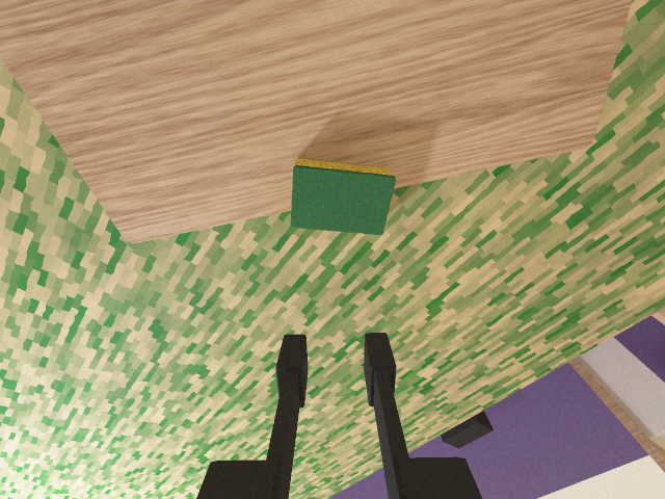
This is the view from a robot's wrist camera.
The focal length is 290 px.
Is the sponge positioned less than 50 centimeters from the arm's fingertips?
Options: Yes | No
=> Yes
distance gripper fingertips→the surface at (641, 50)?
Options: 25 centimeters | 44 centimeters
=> 44 centimeters
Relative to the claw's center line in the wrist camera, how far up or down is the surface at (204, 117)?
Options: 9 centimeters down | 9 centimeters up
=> 9 centimeters up
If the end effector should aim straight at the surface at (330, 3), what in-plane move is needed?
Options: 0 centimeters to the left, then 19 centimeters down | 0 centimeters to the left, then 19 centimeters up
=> 0 centimeters to the left, then 19 centimeters up
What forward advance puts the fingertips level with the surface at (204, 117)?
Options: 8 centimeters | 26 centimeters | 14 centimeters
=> 26 centimeters
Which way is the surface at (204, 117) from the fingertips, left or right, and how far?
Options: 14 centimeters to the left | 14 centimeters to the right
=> 14 centimeters to the left
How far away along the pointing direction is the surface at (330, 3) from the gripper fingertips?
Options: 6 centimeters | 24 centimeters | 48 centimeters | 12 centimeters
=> 24 centimeters
